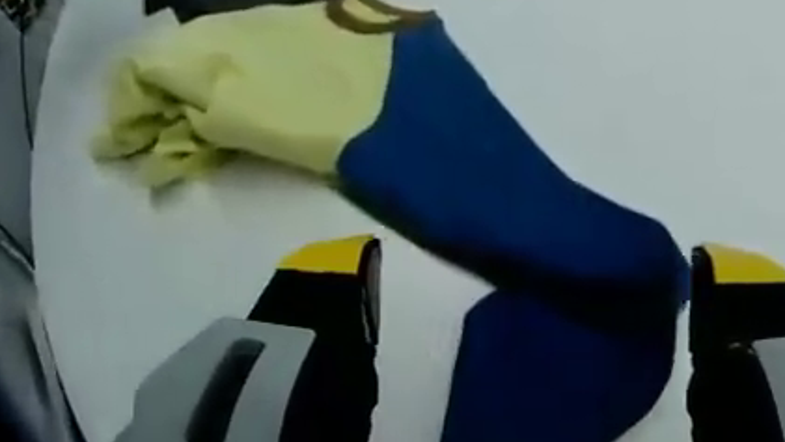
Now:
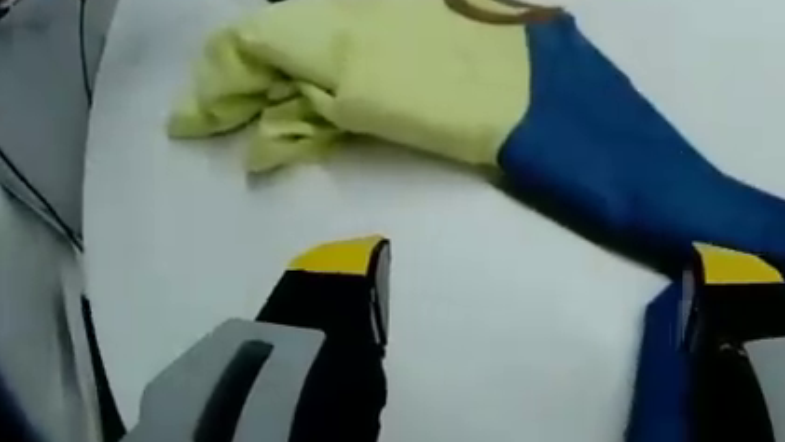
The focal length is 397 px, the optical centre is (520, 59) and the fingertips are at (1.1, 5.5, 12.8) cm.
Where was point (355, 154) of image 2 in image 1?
[232, 168]
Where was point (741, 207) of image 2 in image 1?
[576, 213]
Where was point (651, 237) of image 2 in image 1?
[477, 243]
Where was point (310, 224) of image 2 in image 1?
[202, 238]
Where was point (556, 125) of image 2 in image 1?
[400, 133]
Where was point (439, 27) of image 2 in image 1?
[316, 39]
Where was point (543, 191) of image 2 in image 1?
[380, 198]
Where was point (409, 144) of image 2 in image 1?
[271, 157]
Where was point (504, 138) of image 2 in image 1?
[343, 148]
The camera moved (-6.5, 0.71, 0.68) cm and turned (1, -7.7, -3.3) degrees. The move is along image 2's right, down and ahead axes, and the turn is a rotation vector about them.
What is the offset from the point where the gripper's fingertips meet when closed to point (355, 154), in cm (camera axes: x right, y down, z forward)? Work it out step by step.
Match in image 1: (232, 168)
Lens distortion: too large to triangulate
Depth by eye ≈ 21.9 cm
Right of the camera ≈ -10.0 cm
Down from the camera ≈ 5.7 cm
Offset = (right, down, depth) − fingertips = (-10.0, 5.7, 21.9) − (1.1, 5.5, 12.8) = (-11.1, 0.2, 9.1) cm
If I closed now, would that point be between the fingertips? no
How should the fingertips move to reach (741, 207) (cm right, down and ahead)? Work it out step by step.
Match in image 1: (576, 213)
Lens distortion: too large to triangulate
Depth by eye ≈ 16.9 cm
Right of the camera ≈ 11.2 cm
Down from the camera ≈ 7.6 cm
Offset = (right, down, depth) − fingertips = (11.2, 7.6, 16.9) − (1.1, 5.5, 12.8) = (10.1, 2.1, 4.1) cm
If I closed now, would that point be between the fingertips? no
